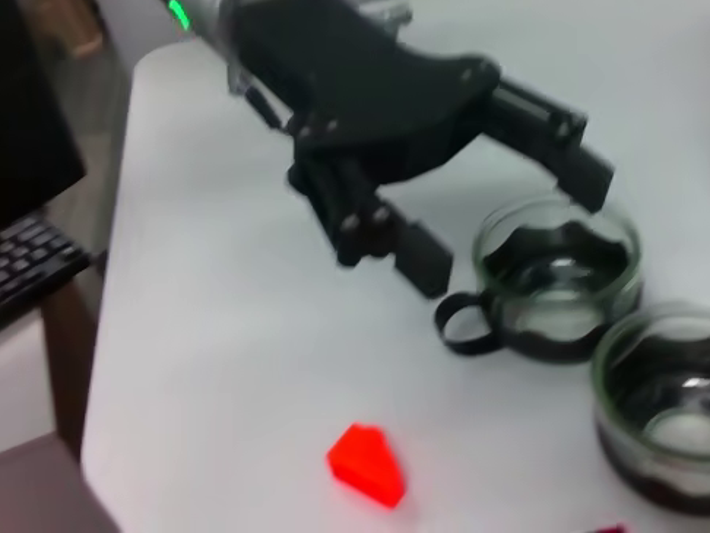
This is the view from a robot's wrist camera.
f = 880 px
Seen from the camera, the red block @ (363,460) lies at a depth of 14 in.
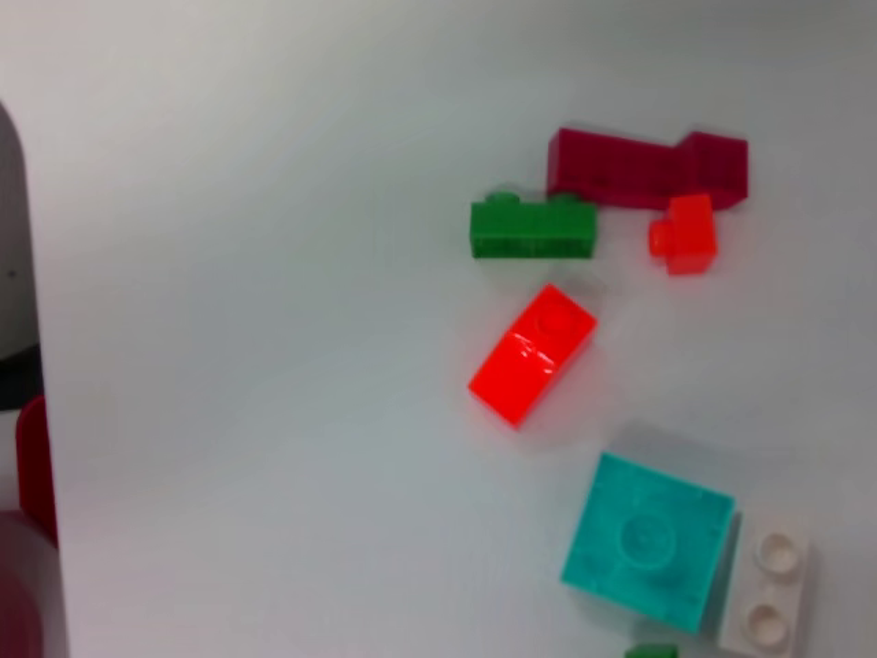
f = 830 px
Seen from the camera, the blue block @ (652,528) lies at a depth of 7 in.
